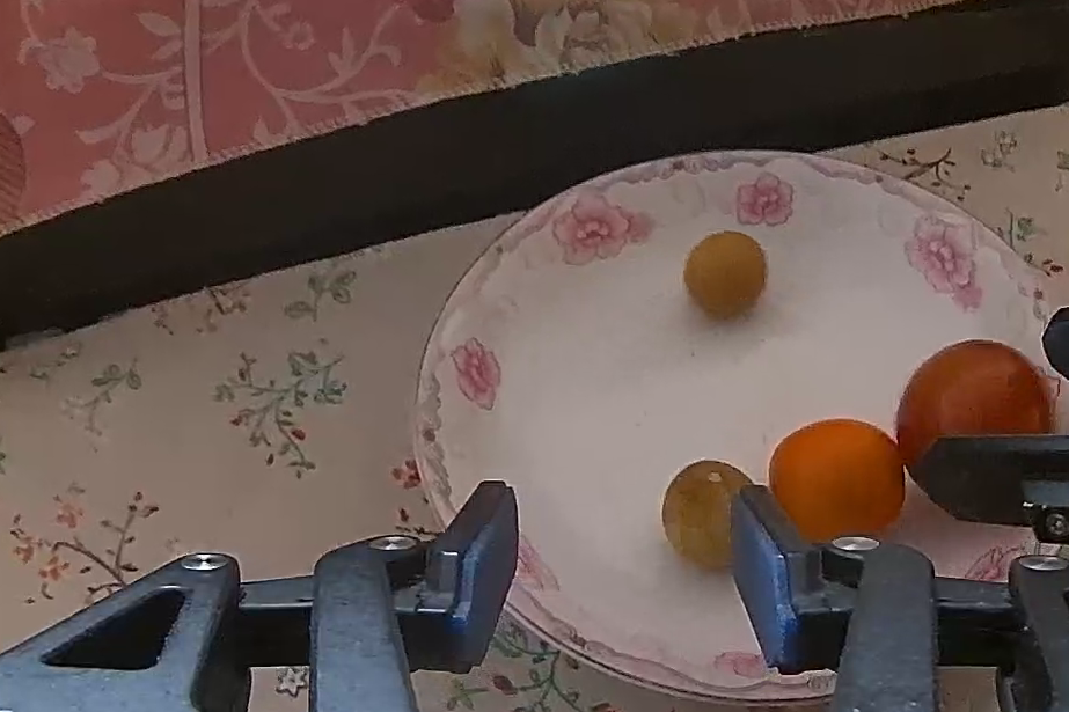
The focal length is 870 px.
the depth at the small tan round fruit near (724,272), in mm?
It's roughly 259 mm from the lens.
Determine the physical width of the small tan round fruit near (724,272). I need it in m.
About 0.026 m.
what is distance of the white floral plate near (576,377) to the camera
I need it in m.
0.254 m or so.
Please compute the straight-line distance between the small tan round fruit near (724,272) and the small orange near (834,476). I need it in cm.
The distance is about 8.1 cm.
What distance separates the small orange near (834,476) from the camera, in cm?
Roughly 19.9 cm.
